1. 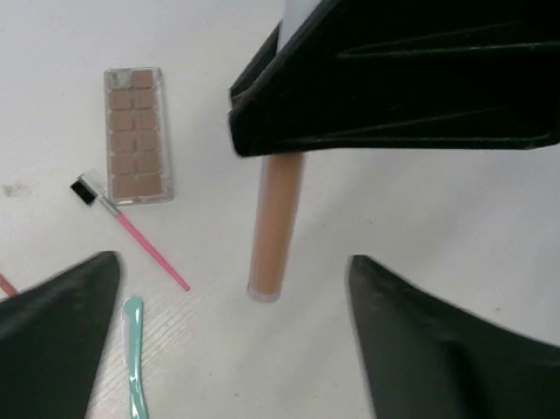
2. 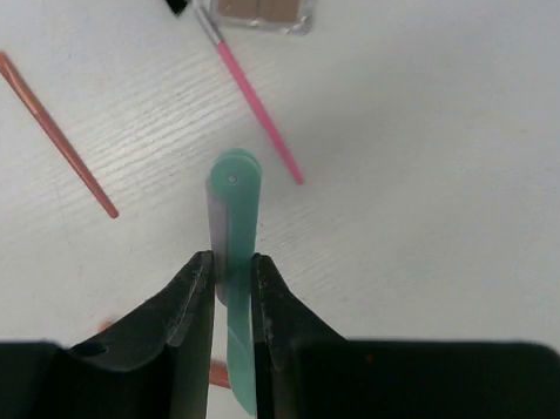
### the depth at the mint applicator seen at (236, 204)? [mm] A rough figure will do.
~130 mm.

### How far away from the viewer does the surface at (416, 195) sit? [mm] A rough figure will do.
~259 mm.

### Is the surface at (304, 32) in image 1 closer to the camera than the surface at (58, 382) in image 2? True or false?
False.

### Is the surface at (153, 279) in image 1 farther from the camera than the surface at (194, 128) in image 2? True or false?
True.

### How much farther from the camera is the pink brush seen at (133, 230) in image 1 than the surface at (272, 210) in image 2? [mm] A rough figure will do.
114 mm.

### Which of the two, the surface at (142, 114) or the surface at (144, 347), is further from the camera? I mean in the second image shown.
The surface at (142, 114).

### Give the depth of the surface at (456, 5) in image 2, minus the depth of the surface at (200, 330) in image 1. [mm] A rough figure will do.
-107 mm.

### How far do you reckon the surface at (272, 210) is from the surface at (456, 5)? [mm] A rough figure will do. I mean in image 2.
~144 mm.

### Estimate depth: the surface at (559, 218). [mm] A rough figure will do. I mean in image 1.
~443 mm.

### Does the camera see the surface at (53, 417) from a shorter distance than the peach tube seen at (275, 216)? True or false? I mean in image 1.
True.

